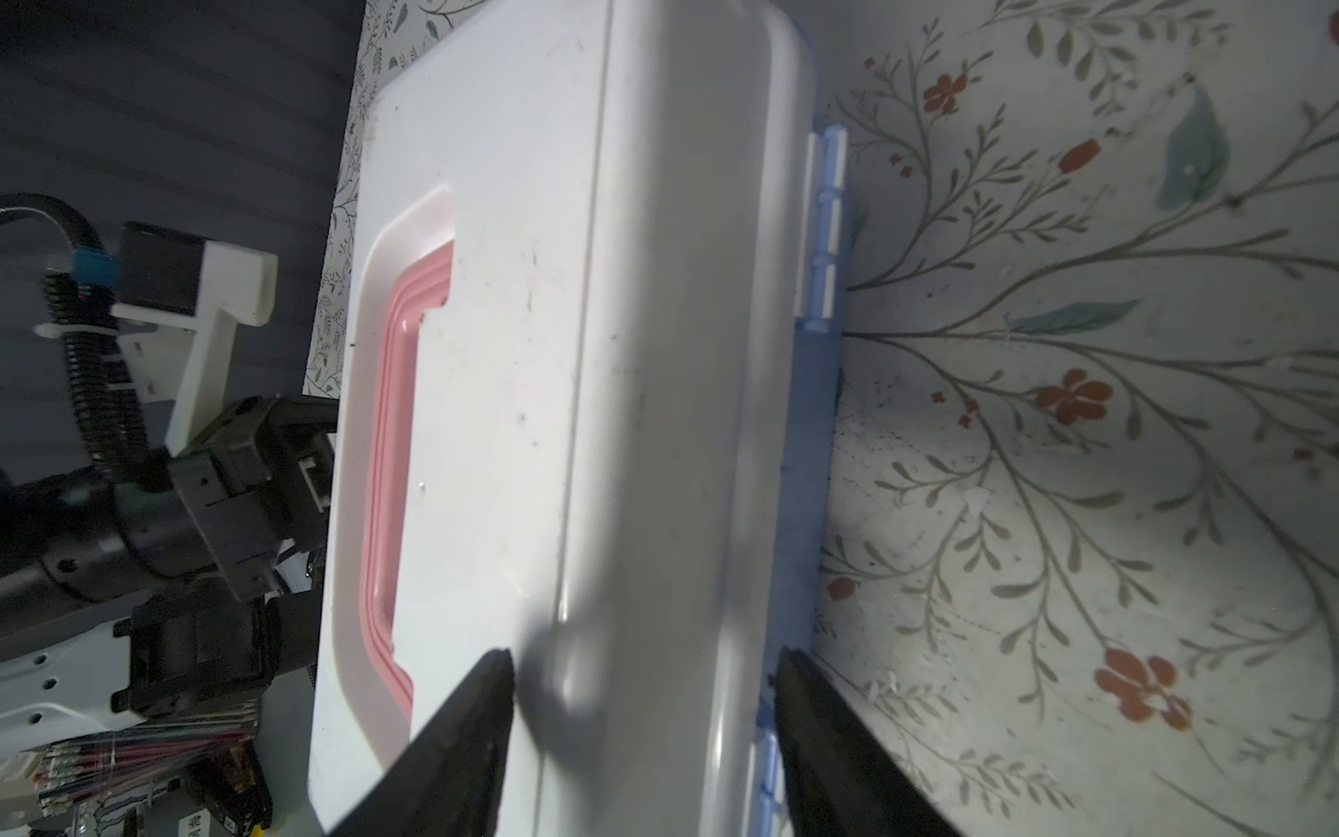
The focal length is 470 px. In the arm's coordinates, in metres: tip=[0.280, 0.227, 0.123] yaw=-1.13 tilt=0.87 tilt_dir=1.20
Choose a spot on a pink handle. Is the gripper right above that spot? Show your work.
Pink handle: pixel (420, 289)
Where the gripper would land: (641, 676)
Gap right in the image ≈ -0.078 m
Gap up in the image ≈ 0.091 m
Image right, in the arm's axes = (cos(yaw), sin(yaw)) = (cos(-1.13), sin(-1.13)) = (0.427, -0.904)
Image up, in the arm's axes = (-sin(yaw), cos(yaw)) = (0.904, 0.427)
Move = gap right × image right + gap up × image up = -0.078 × (0.427, -0.904) + 0.091 × (0.904, 0.427) = (0.049, 0.109) m
New position = tip + move = (0.280, 0.227) + (0.049, 0.109) = (0.329, 0.336) m
Distance to move = √(0.049² + 0.109²) = 0.120 m
Lined up (within 0.02 m)? 0.120 ≥ 0.02, so no
